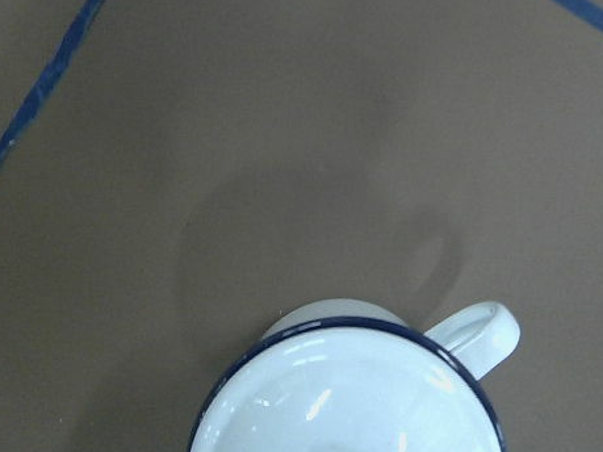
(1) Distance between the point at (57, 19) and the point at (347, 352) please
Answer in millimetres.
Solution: 229 millimetres or so.
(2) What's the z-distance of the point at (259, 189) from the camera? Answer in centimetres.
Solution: About 30.5 centimetres.
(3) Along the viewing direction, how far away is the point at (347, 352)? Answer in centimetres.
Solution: 19.3 centimetres or so.
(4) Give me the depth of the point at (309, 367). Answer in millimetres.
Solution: It's 194 millimetres away.
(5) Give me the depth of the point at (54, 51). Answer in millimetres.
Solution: Approximately 309 millimetres.
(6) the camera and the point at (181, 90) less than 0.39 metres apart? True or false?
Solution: true
